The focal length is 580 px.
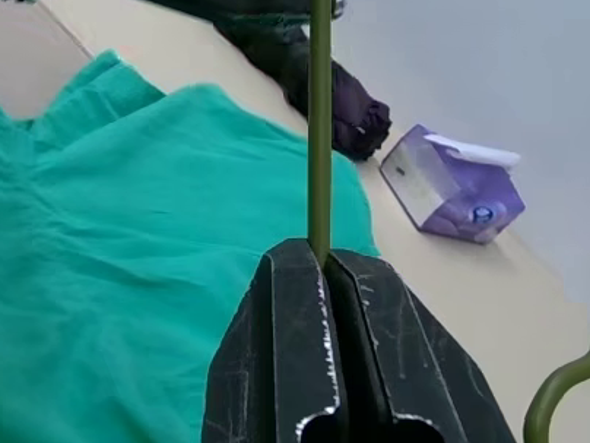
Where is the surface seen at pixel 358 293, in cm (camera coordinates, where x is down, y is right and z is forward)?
(0.9, 0.8, 7.4)

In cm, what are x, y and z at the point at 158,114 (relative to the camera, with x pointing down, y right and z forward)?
(-6.9, -8.8, 37.3)

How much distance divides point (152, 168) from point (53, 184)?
2.61 inches

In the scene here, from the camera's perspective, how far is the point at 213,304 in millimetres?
280

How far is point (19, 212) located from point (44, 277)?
0.043 m

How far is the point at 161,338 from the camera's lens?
252mm

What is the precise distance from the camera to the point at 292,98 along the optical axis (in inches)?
22.58

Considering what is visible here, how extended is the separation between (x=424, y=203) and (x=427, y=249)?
0.043m

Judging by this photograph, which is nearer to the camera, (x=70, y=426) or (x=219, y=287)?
(x=70, y=426)

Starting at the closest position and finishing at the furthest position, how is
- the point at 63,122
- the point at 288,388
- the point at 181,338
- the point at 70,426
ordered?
the point at 288,388 < the point at 70,426 < the point at 181,338 < the point at 63,122

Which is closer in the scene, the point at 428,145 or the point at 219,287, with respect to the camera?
the point at 219,287

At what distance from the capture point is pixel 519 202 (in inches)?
22.84

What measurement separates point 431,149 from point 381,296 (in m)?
0.486

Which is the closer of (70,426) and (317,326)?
(317,326)

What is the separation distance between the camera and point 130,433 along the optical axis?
8.09 inches

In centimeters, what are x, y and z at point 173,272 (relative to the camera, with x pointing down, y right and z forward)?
(2.6, -6.1, 28.8)

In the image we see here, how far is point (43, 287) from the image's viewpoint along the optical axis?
245 mm

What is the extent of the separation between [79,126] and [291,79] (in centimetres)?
27.6

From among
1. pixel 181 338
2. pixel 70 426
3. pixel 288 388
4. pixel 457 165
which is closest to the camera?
pixel 288 388

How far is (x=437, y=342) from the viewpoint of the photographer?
70 mm

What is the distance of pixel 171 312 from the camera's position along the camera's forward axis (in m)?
0.267

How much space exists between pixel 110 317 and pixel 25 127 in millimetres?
137

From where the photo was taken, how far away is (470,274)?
0.526 metres
